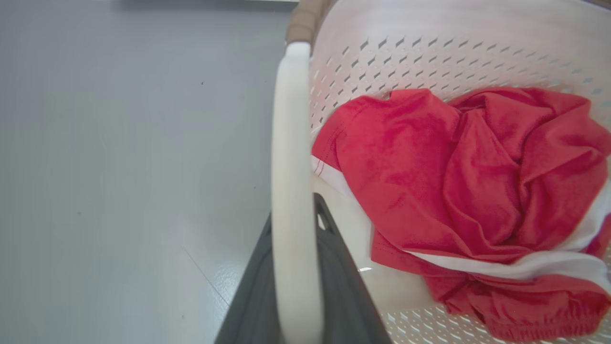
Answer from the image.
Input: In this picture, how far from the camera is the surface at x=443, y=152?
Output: The surface at x=443, y=152 sits about 20.6 cm away.
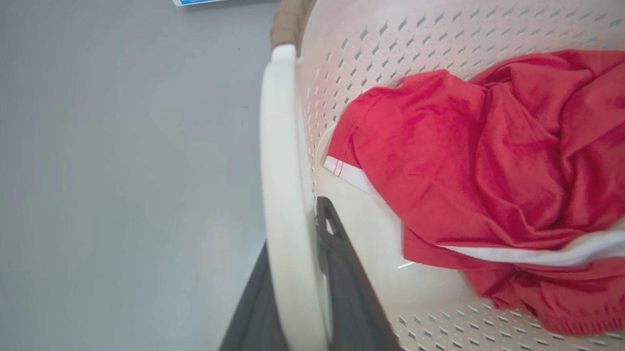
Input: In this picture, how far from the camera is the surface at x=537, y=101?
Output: The surface at x=537, y=101 sits about 16.2 cm away.
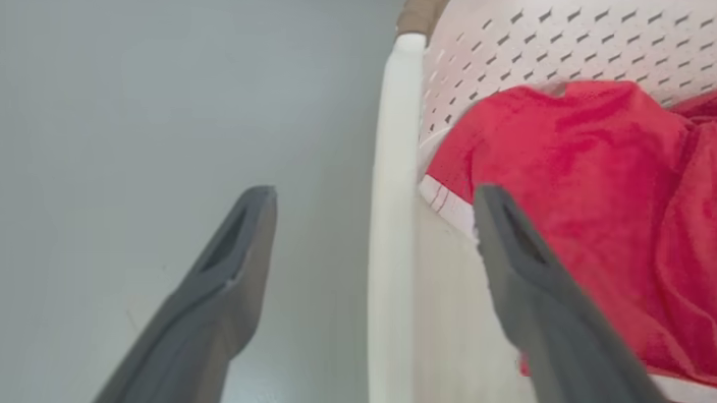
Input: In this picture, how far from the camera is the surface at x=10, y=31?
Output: The surface at x=10, y=31 sits about 30.0 cm away.
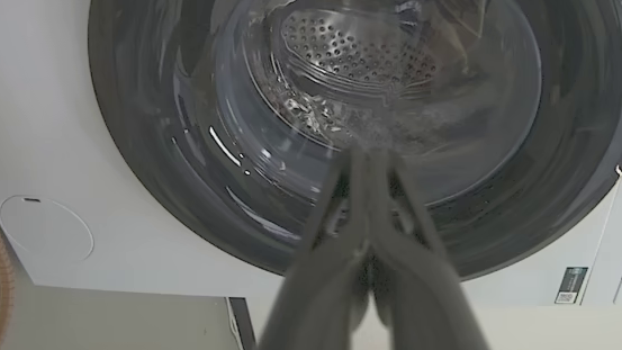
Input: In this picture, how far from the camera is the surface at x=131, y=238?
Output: The surface at x=131, y=238 sits about 67.8 cm away.
